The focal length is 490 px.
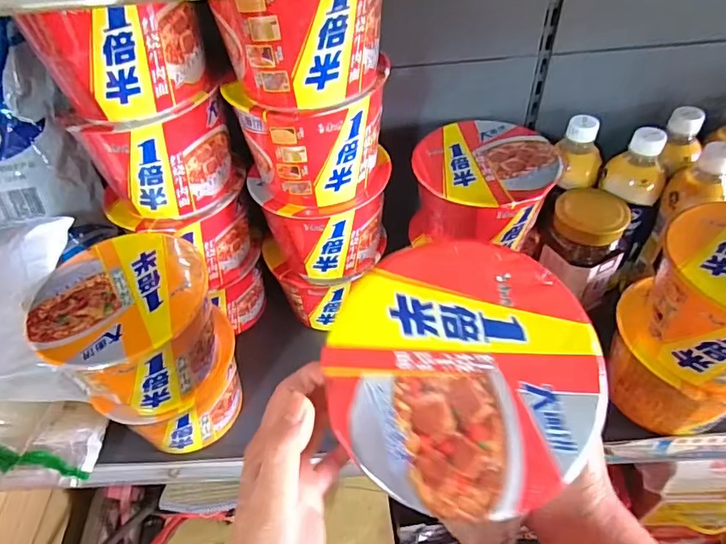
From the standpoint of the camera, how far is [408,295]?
27.8cm

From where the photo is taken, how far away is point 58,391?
466 mm

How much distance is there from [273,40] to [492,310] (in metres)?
0.228

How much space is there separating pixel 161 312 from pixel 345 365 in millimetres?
193

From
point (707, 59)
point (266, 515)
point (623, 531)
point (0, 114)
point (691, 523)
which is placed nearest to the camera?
point (266, 515)

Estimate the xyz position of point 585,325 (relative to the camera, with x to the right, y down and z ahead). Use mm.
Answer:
(117, 28, 262)

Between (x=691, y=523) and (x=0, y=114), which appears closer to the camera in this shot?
(x=0, y=114)

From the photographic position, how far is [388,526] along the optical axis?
0.809 m

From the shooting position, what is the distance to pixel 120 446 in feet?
1.802

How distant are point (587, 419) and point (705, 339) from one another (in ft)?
0.698

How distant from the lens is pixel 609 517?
0.292 m

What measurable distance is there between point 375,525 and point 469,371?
25.25 inches

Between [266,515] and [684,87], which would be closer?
[266,515]

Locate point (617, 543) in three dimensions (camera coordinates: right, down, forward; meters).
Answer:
(0.147, 0.157, 0.287)

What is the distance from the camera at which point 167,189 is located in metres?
0.430

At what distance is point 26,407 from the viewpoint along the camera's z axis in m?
0.453

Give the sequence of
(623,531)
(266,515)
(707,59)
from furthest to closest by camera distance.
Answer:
(707,59)
(623,531)
(266,515)

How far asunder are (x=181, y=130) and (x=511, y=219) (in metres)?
0.305

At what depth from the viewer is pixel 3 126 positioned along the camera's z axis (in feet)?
1.453

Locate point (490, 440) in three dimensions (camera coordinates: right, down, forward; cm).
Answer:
(6.5, 8.6, 25.2)

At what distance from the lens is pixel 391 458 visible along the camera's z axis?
253mm

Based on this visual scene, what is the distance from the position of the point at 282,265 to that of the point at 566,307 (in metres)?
0.356

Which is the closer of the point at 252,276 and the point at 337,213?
the point at 337,213
